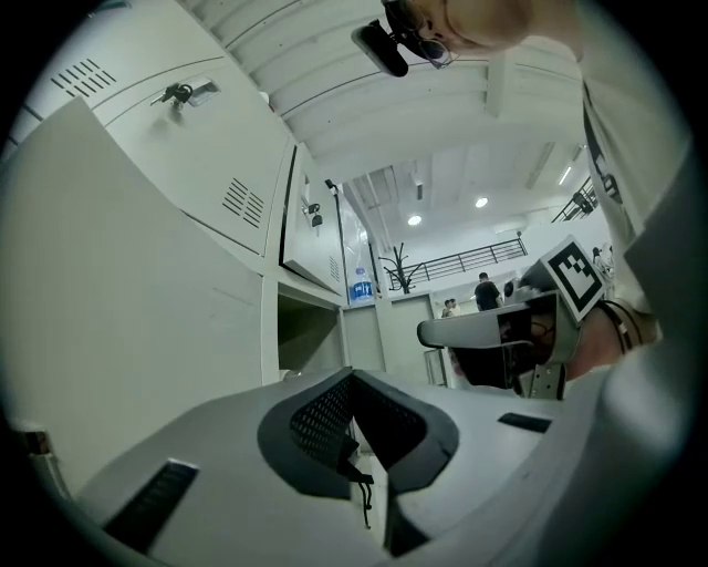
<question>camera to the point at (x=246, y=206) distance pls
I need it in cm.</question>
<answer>21.0</answer>
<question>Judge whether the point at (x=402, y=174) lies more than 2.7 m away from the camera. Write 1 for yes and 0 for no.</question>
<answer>1</answer>
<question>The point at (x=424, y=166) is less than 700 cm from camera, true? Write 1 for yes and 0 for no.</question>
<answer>1</answer>
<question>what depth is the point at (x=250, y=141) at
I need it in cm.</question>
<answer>22.6</answer>
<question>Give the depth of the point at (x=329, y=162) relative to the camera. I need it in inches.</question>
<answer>49.8</answer>
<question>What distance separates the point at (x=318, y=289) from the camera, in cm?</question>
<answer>36.3</answer>
